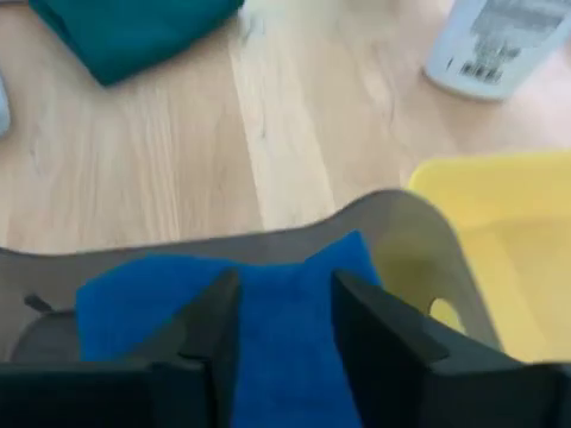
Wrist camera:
<question>Toward which side of the photo does the yellow tray at 534,207 have to be moved to sit in line with the gripper?</question>
<answer>left</answer>
<question>Toward which side of the frame must the green cloth at 124,35 be moved to get to the yellow tray at 534,207? Say left or right.</question>
<answer>right</answer>
<question>Does a forward translation of 9.3 inches carry the gripper's fingertips past the point level with the yellow tray at 534,207? (yes/no)</question>
<answer>Yes.</answer>
<question>To place the green cloth at 124,35 at the yellow tray at 534,207, would a person move it down or up in the picture?</question>
<answer>down</answer>
<question>Would the gripper's fingertips pass the green cloth at 124,35 on a forward move of 3 inches? (yes/no)</question>
<answer>No.</answer>
